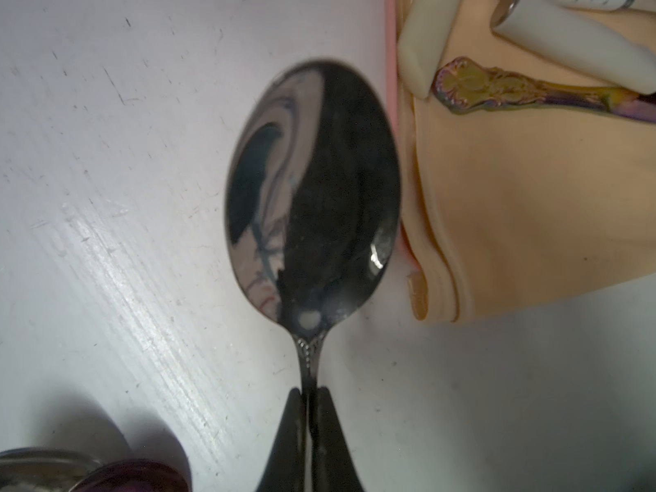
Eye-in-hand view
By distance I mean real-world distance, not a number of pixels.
1. Please compute the straight-line distance between pixel <201, 208> and pixel <72, 362>. Tell me briefly.
Around 8.5 cm.
2. Along the viewing direction, how far away is pixel <201, 208>? Tell me briefly.
Roughly 12.4 cm.
3. In this image, which is closer: pixel <72, 362> or pixel <511, 126>? Tell me briefly.
Closer: pixel <72, 362>
4. How far would I have to move to get from pixel <559, 361> to pixel <218, 331> in a straight line? Tell me briefly.
The distance is about 20.7 cm.
